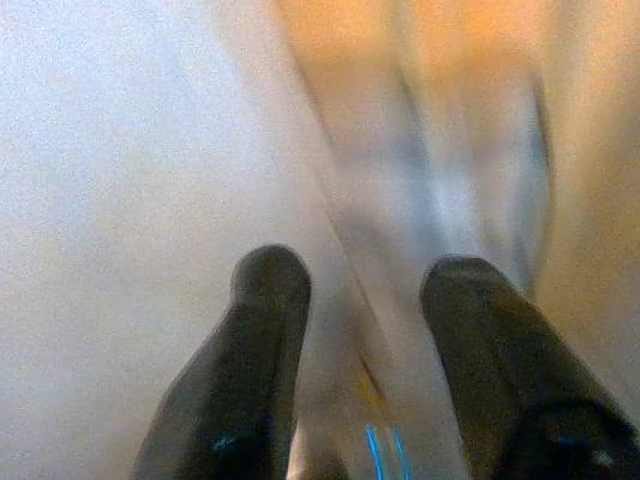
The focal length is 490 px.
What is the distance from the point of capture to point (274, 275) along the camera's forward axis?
0.091 m

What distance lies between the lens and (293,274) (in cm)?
9.7

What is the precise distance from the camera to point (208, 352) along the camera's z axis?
0.230ft

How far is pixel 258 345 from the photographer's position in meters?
0.070

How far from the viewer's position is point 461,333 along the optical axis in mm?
81

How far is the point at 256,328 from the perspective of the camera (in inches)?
2.88

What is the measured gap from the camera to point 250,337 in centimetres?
7.1

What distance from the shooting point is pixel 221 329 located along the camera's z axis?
0.074 meters

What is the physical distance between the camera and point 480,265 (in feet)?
0.313

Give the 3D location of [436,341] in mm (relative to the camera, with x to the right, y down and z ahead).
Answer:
(23, 20, 95)
